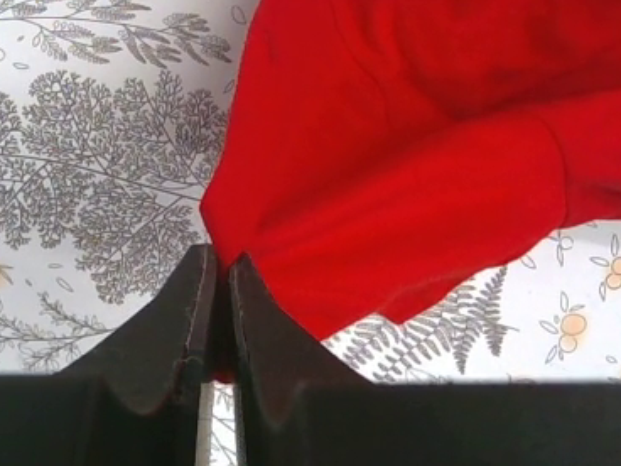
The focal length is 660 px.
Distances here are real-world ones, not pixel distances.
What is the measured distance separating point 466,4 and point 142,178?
0.15 m

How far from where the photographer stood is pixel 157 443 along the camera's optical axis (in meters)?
0.07

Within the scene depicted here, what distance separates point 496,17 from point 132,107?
0.16 meters

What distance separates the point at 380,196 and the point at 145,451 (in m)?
0.20

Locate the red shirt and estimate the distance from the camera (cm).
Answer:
[508, 27], 27.7 cm

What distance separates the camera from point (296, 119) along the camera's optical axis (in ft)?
0.82

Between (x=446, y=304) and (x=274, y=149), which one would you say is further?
(x=446, y=304)

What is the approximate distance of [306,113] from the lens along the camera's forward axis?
25.1 cm

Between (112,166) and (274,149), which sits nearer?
(274,149)

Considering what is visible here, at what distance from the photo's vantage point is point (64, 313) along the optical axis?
0.969ft

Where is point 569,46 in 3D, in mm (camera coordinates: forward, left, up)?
(289, -109, 79)

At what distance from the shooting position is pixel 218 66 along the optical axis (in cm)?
28.8

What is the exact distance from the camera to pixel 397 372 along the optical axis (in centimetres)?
33.3

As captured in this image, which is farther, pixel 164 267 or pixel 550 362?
pixel 550 362

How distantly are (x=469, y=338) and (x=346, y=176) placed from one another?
0.12 metres

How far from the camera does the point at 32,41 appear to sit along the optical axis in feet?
0.89

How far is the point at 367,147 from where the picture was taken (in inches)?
10.47

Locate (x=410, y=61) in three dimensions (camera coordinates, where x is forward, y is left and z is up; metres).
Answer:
(0.271, -0.040, 0.070)
